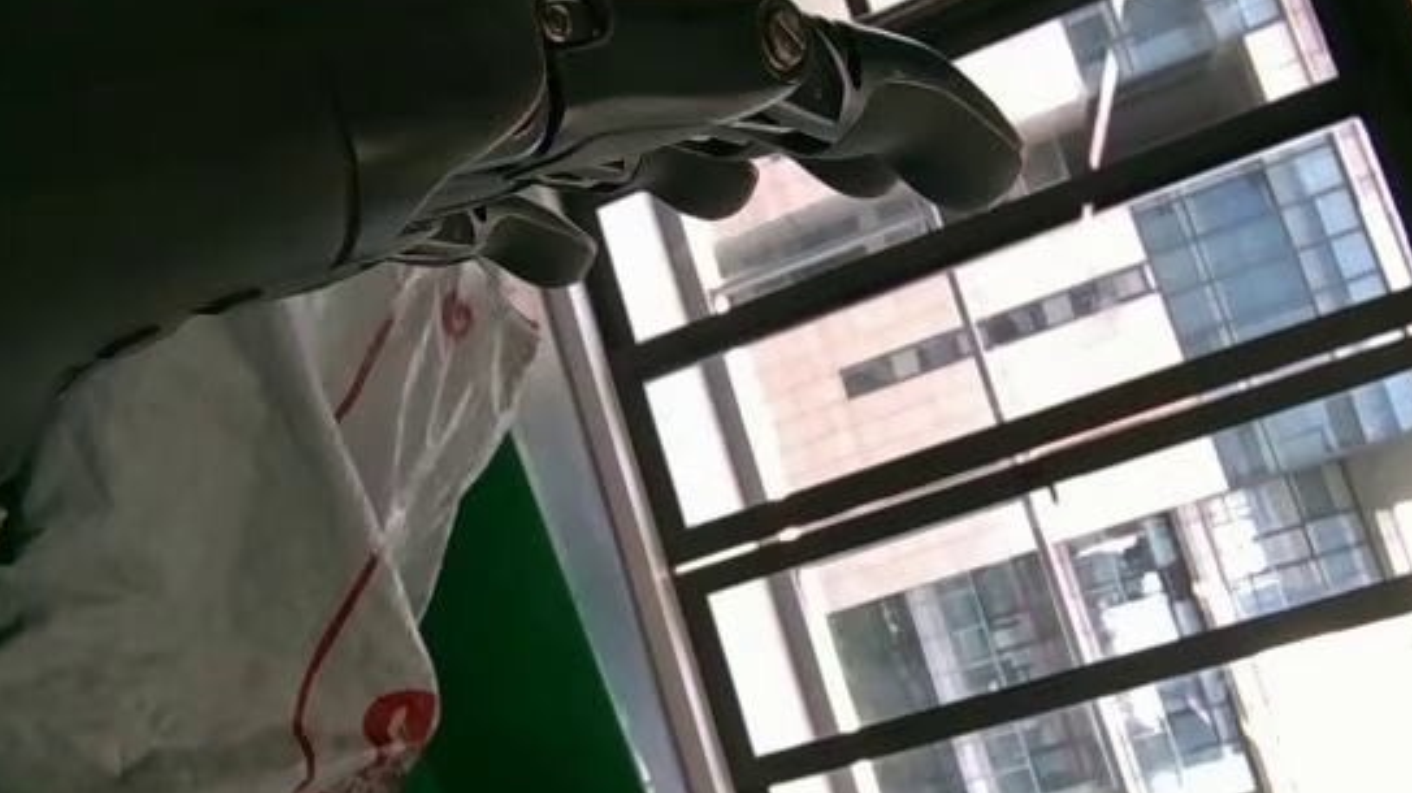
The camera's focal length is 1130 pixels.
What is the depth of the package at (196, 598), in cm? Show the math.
Actual size ~ 14.4 cm
Edges: (9, 532), (433, 683)
Size in pixels = sqrt((433 - 9)**2 + (683 - 532)**2) = 450 px
Depth = focal length * actual size / size in pixels = 1130 * 14.4 / 450 = 36.2 cm
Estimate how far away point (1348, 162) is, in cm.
259.1
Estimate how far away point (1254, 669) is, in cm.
260.9
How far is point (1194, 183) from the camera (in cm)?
268.6
